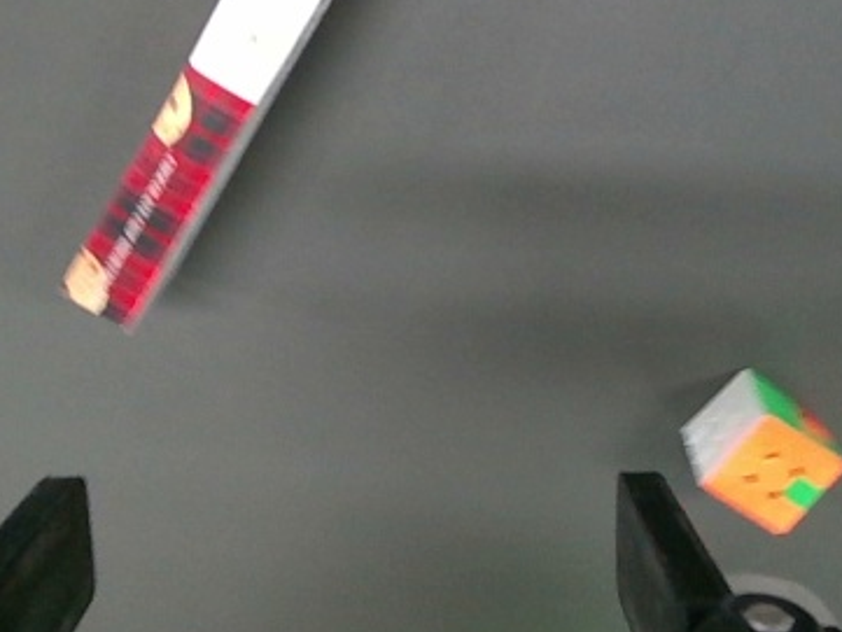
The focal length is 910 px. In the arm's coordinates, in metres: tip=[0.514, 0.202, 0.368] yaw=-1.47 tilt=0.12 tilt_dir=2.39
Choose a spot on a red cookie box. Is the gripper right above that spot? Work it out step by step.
Red cookie box: pixel (215, 108)
Where the gripper would land: (447, 121)
Error right in the image ≈ -0.107 m
Error up in the image ≈ 0.022 m
Image right, in the arm's axes = (cos(yaw), sin(yaw)) = (cos(-1.47), sin(-1.47)) = (0.101, -0.995)
Image up, in the arm's axes = (-sin(yaw), cos(yaw)) = (0.995, 0.101)
Move = error right * image right + error up * image up = -0.107 * (0.101, -0.995) + 0.022 * (0.995, 0.101) = (0.011, 0.109) m
Goal = tip + move = (0.514, 0.202) + (0.011, 0.109) = (0.525, 0.311) m
Length of the move = sqrt(0.011^2 + 0.109^2) = 0.110 m
Lined up (within 0.02 m)? 0.110 >= 0.02, so no
